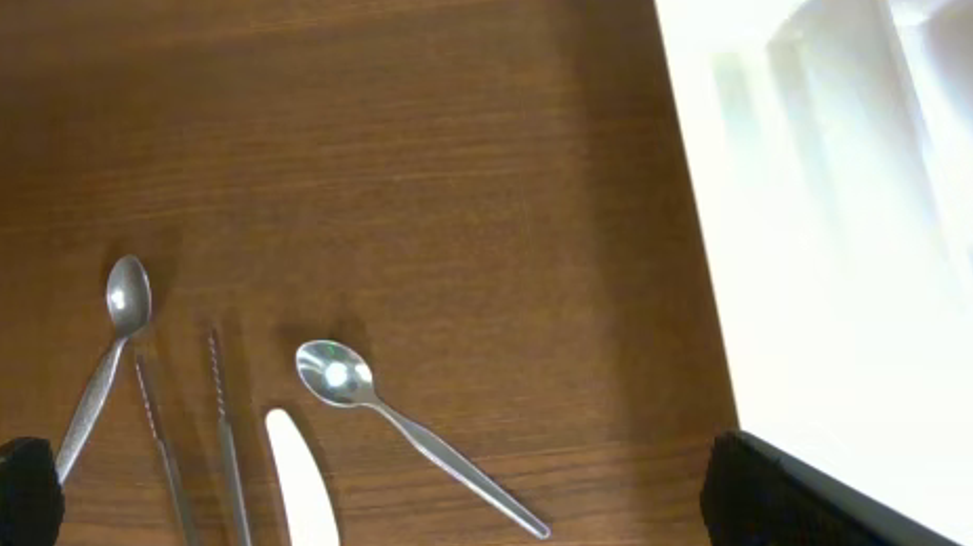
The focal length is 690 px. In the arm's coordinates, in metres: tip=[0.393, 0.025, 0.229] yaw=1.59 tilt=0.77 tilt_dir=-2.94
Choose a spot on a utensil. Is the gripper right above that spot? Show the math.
Utensil: pixel (330, 366)
Spot straight below the gripper: (471, 450)
Error right in the picture ≈ -0.066 m
Error up in the picture ≈ 0.039 m
Picture right, in the arm's axes = (cos(yaw), sin(yaw)) = (cos(1.59), sin(1.59)) = (-0.019, 1.000)
Picture up, in the arm's axes = (-sin(yaw), cos(yaw)) = (-1.000, -0.019)
Move = error right × picture right + error up × picture up = -0.066 × (-0.019, 1.000) + 0.039 × (-1.000, -0.019) = (-0.038, -0.067) m
Target = tip + move = (0.393, 0.025) + (-0.038, -0.067) = (0.355, -0.042) m
Distance to move = √((-0.038)² + (-0.067)²) = 0.077 m
Lined up (within 0.02 m)? 0.077 ≥ 0.02, so no
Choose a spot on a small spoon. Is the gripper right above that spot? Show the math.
Small spoon: pixel (125, 288)
Spot straight below the gripper: (471, 450)
Error right in the picture ≈ -0.176 m
Error up in the picture ≈ 0.078 m
Picture right, in the arm's axes = (cos(yaw), sin(yaw)) = (cos(1.59), sin(1.59)) = (-0.019, 1.000)
Picture up, in the arm's axes = (-sin(yaw), cos(yaw)) = (-1.000, -0.019)
Move = error right × picture right + error up × picture up = -0.176 × (-0.019, 1.000) + 0.078 × (-1.000, -0.019) = (-0.075, -0.177) m
Target = tip + move = (0.393, 0.025) + (-0.075, -0.177) = (0.318, -0.152) m
Distance to move = √((-0.075)² + (-0.177)²) = 0.192 m
Lined up (within 0.02 m)? 0.192 ≥ 0.02, so no
